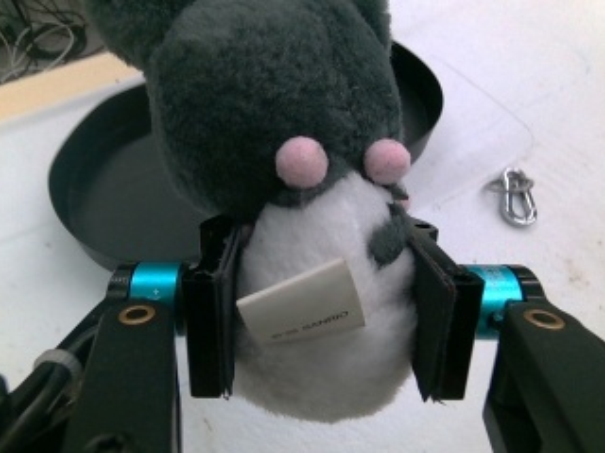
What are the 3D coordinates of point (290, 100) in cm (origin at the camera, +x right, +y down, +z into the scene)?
(-0.2, -2.1, 6.7)

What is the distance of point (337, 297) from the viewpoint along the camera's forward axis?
2.70 inches

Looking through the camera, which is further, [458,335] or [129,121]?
[129,121]

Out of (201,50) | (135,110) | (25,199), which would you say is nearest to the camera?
(201,50)

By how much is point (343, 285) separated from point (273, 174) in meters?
0.022

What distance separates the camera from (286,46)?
2.65 inches

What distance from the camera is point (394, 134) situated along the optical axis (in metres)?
0.077

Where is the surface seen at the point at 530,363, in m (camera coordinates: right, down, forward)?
(0.033, 0.020, 0.061)

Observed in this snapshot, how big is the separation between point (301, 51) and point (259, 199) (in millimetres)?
26

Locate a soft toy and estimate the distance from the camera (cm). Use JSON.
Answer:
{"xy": [290, 189], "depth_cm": 7.0}

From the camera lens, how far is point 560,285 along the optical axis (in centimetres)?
27.4

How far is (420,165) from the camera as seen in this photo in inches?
12.54

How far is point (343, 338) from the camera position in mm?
76

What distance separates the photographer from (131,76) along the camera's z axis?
35.7 cm

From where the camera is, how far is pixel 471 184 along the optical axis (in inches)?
12.34

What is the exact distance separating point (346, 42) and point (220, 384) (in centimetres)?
6.6

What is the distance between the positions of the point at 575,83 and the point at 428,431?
0.346 meters

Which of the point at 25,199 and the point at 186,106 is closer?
the point at 186,106
